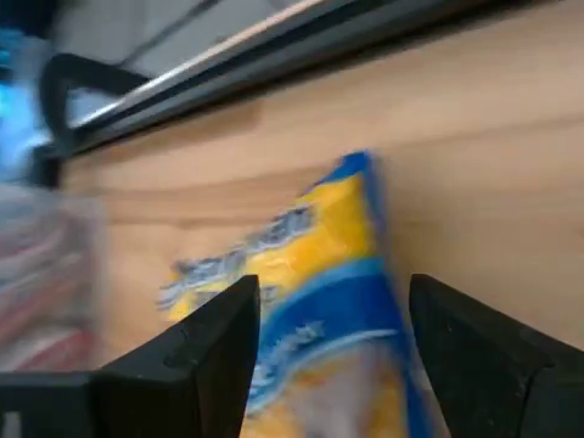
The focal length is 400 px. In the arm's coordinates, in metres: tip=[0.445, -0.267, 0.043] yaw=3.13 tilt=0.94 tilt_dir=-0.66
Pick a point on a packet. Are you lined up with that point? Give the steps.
Packet: pixel (305, 292)
Where the gripper would land if it went straight down: (348, 288)
Offset right in the image ≈ -0.013 m
Offset up in the image ≈ -0.001 m
Image right, in the arm's axes = (cos(yaw), sin(yaw)) = (cos(3.13), sin(3.13)) = (-1.000, 0.012)
Image up, in the arm's axes = (-sin(yaw), cos(yaw)) = (-0.012, -1.000)
Move = offset right × image right + offset up × image up = -0.013 × (-1.000, 0.012) + (-0.001) × (-0.012, -1.000) = (0.013, 0.001) m
Target = tip + move = (0.445, -0.267) + (0.013, 0.001) = (0.458, -0.266) m
Length of the move = √(0.013² + 0.001²) = 0.013 m
Lined up (within 0.02 m)? 0.013 < 0.02, so yes
